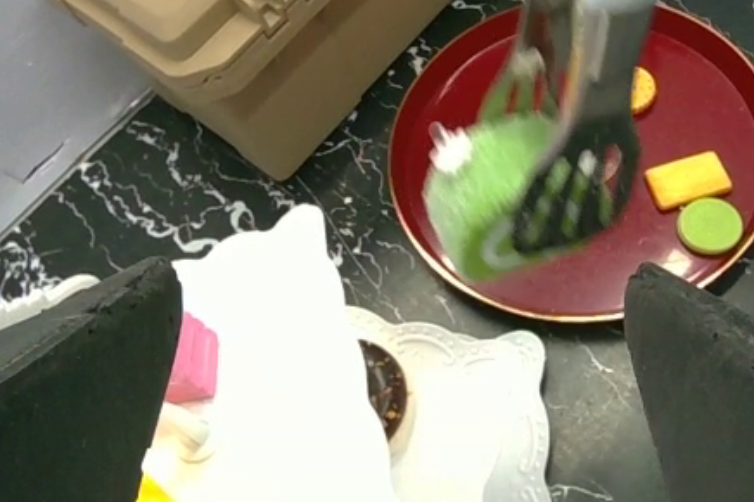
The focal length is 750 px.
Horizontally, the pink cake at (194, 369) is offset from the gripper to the left.
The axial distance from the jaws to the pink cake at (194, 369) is 4.6 centimetres.
